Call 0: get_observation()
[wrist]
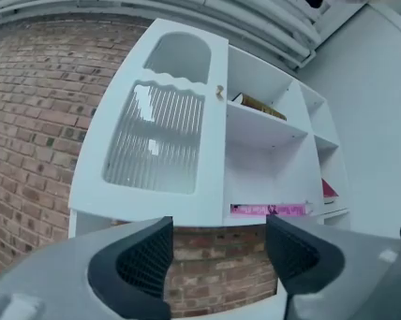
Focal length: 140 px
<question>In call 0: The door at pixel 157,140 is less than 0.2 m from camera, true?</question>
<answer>No</answer>
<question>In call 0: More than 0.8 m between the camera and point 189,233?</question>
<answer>No</answer>
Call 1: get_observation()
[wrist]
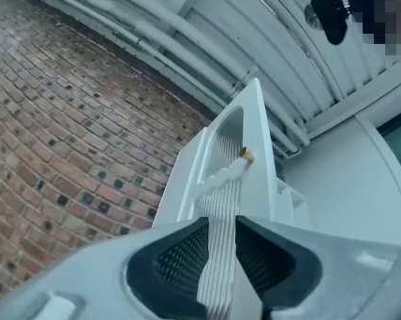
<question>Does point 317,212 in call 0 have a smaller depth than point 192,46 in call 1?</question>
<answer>Yes</answer>
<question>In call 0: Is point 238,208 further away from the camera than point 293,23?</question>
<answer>No</answer>
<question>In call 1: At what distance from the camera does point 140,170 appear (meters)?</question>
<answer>0.70</answer>
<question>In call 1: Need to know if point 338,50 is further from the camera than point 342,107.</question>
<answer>No</answer>
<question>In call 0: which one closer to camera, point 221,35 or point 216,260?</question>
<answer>point 216,260</answer>
